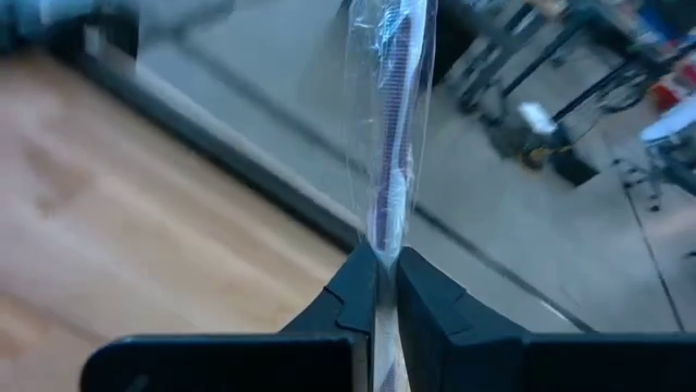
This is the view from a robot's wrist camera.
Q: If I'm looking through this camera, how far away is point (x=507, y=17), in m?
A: 2.44 meters
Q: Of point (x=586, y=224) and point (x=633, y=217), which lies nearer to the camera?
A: Point (x=586, y=224)
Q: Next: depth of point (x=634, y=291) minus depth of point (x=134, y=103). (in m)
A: 2.20 meters
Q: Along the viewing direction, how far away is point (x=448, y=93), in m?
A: 2.76 meters
